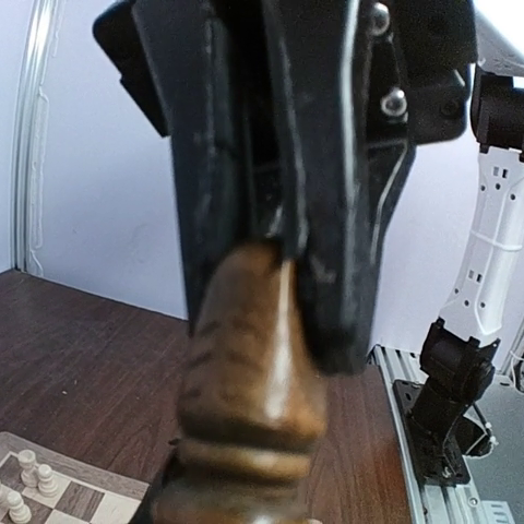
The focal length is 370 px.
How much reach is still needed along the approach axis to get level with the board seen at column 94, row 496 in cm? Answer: 8.0 cm
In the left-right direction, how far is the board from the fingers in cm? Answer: left 9.4 cm
